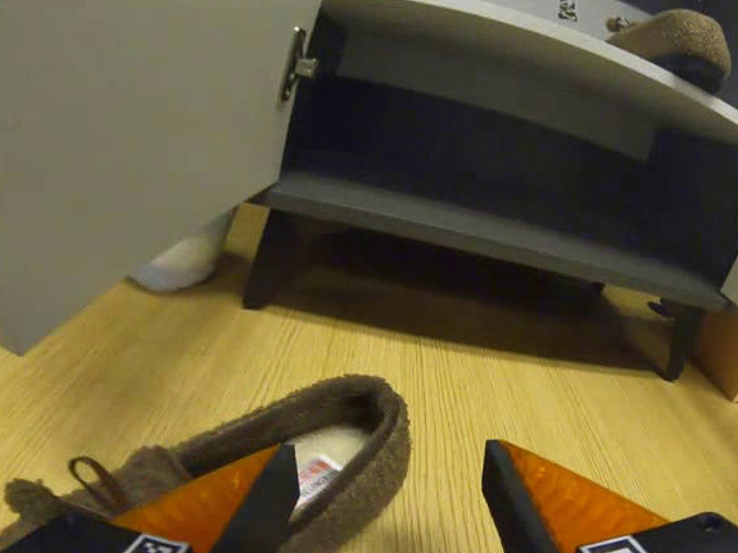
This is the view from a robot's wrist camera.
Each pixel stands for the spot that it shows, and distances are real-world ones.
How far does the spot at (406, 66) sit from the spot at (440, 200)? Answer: 10.6in
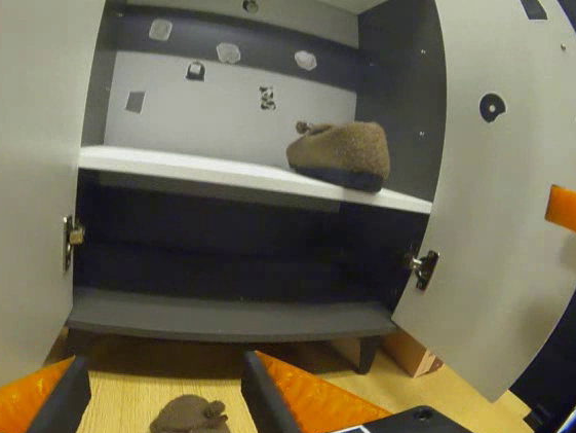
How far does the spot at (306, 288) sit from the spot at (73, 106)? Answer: 17.8in
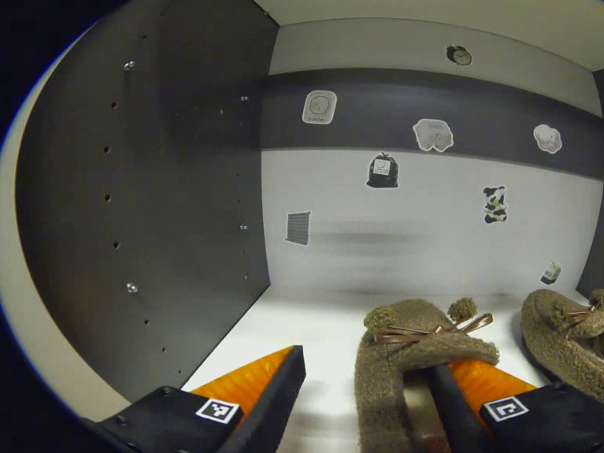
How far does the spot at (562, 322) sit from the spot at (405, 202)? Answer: 9.2in
